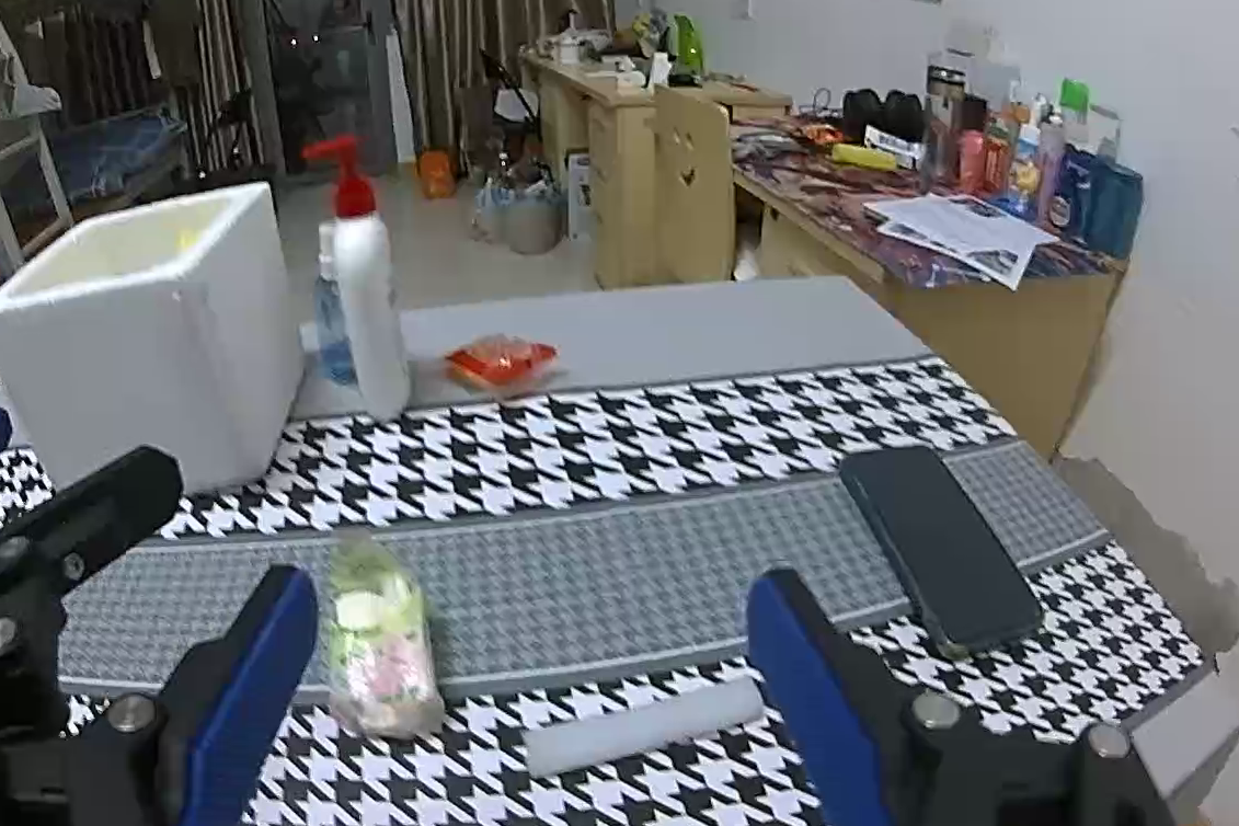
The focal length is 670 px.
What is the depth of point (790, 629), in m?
0.097
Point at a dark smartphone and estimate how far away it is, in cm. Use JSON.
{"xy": [964, 586], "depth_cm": 30.0}
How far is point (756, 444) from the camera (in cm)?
43.9
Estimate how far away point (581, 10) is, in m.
3.361
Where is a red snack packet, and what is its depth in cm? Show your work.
Position in the image: (495, 364)
Edges: (447, 356), (544, 369)
Size in the image = sqrt((544 - 447)**2 + (369 - 356)**2) = 98 px
Actual size ~ 7.7 cm
Depth = focal length * actual size / size in the image = 670 * 7.7 / 98 = 52.6 cm
